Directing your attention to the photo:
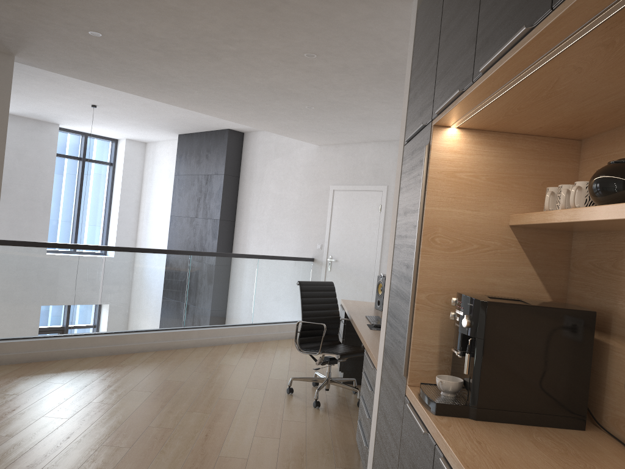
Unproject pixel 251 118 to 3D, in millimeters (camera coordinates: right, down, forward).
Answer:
(-706, -1352, 6295)

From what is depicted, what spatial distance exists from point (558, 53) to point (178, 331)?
5.43 meters

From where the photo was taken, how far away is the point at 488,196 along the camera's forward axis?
212 centimetres

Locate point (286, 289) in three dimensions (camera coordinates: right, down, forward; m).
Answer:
(-0.35, 0.74, 7.32)

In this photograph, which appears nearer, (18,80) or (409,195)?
(409,195)

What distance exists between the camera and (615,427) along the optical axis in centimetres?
173

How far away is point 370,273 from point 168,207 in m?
5.06

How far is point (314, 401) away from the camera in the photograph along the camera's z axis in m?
4.45

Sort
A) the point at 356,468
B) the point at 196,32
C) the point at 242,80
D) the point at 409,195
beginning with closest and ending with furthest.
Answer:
the point at 409,195
the point at 356,468
the point at 196,32
the point at 242,80

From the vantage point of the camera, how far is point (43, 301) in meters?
5.09

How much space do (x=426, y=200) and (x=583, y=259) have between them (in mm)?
620

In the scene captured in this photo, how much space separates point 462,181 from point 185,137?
815 centimetres

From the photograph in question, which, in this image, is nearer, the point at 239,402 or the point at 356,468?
the point at 356,468

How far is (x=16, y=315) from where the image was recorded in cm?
493

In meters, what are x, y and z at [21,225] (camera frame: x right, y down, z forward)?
(-5.18, -0.16, 9.62)

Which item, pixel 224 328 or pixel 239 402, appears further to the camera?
pixel 224 328

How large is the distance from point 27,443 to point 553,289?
10.0ft

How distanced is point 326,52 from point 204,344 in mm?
3806

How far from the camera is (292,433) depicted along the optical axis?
3.82 m

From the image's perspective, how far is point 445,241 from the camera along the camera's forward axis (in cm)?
212

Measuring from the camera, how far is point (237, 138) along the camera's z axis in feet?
29.1

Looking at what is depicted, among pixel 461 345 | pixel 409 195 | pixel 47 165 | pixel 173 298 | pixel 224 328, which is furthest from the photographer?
pixel 47 165

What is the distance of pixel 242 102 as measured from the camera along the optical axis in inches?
219
